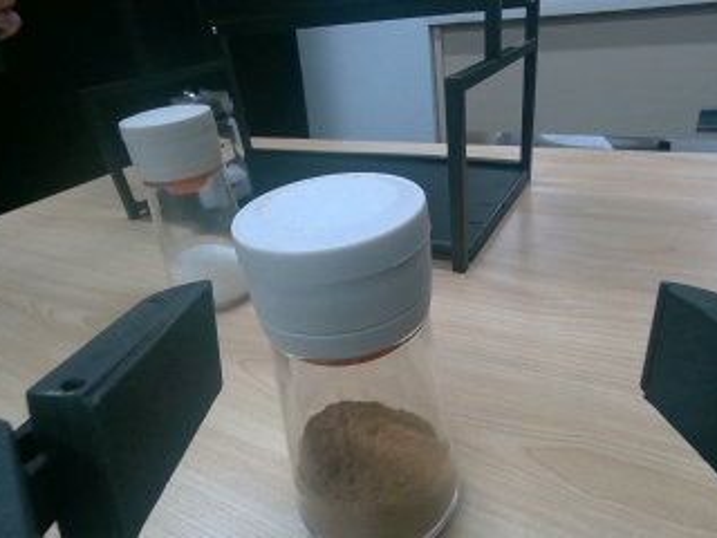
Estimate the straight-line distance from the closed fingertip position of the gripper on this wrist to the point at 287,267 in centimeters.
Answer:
3.5

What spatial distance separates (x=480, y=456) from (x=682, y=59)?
1.576m

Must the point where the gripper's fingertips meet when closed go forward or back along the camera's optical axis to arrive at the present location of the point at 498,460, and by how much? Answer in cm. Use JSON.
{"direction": "forward", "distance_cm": 11.2}

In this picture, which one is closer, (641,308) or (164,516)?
(164,516)

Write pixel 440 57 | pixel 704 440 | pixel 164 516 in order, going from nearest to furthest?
pixel 704 440 < pixel 164 516 < pixel 440 57

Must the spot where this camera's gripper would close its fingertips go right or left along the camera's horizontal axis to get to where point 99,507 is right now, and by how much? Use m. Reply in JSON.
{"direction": "left", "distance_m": 0.049}

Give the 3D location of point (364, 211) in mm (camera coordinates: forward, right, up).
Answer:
(134, 2, 16)

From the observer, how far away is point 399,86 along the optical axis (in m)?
1.852

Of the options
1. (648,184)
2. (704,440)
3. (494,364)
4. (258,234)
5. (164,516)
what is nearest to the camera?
(704,440)

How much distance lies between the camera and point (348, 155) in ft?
2.129

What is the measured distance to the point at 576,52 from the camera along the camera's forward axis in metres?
1.478

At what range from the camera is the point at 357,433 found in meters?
0.150

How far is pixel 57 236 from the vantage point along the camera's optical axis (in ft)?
1.726

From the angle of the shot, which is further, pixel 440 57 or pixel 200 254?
pixel 440 57

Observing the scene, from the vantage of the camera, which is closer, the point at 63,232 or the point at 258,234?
the point at 258,234

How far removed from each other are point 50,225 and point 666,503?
0.613 meters

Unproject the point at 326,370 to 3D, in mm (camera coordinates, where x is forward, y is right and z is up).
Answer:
(140, -9, -29)

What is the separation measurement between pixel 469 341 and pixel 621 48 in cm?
149.4

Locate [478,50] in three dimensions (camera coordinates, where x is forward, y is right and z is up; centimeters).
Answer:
(164.2, 41.0, 74.7)

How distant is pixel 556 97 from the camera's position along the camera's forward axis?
158.6 centimetres

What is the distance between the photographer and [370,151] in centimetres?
68.3

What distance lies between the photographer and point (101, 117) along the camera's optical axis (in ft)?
1.764

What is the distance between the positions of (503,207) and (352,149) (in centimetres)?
31.7

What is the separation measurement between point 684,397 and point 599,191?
0.453 m

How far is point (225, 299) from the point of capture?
357mm

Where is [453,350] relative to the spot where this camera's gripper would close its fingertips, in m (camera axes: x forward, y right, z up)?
(0.185, 0.043, -0.044)

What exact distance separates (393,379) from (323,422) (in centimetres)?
2.5
